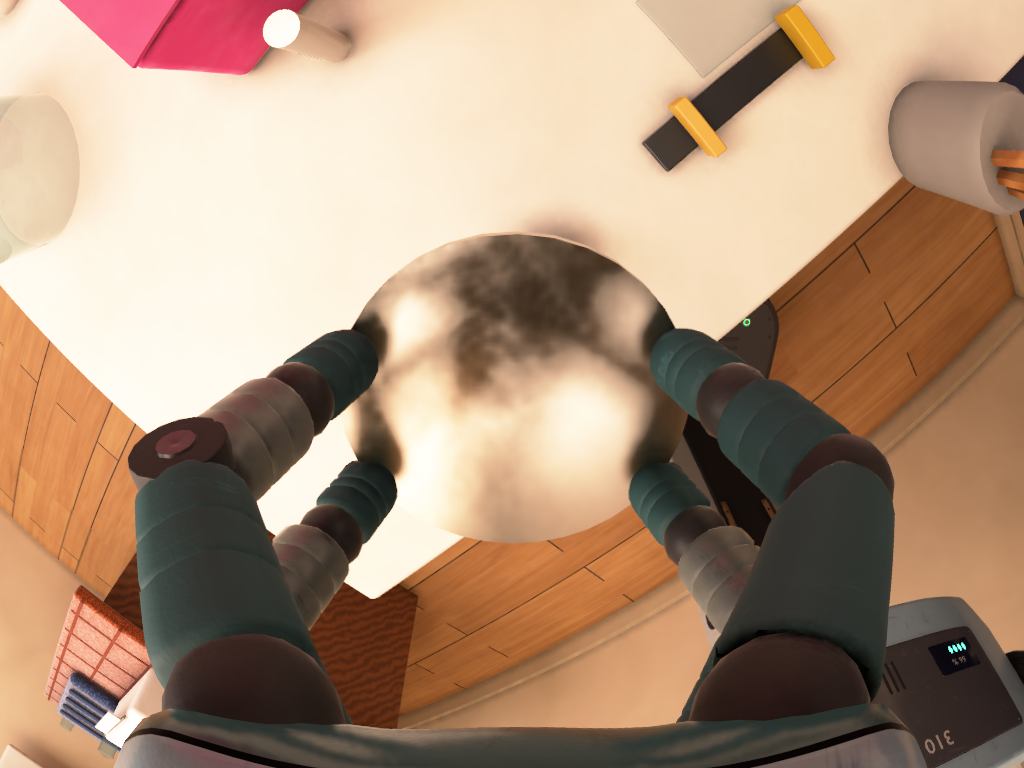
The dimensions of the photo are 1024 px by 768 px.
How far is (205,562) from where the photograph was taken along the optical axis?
0.049m

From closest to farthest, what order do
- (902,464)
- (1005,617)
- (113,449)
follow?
(1005,617)
(902,464)
(113,449)

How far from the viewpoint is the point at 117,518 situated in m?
1.805

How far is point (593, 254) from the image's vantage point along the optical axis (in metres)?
0.112

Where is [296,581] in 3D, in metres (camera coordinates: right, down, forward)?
(-0.044, 0.040, 0.096)

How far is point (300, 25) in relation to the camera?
10.78 inches

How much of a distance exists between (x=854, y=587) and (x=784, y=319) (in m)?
1.546

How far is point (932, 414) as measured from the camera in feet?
4.640

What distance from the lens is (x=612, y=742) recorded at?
3.4 centimetres

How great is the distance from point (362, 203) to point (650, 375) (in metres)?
0.398

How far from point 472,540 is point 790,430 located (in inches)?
70.27

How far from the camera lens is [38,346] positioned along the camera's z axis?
141.9 cm

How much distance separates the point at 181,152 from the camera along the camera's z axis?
41.4 centimetres

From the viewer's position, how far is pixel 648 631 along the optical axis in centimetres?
180.5

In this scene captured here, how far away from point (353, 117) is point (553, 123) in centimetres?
17.6

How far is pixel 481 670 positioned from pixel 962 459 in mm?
2127

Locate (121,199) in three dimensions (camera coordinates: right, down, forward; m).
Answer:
(-0.418, -0.197, 0.431)

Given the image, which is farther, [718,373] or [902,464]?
[902,464]

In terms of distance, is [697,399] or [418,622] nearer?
[697,399]

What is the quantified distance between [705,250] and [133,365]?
2.140 feet

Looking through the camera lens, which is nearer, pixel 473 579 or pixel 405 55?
pixel 405 55

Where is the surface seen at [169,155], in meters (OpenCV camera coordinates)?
(-0.342, -0.228, 0.415)

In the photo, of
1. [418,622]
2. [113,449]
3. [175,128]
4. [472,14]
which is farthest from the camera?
[418,622]
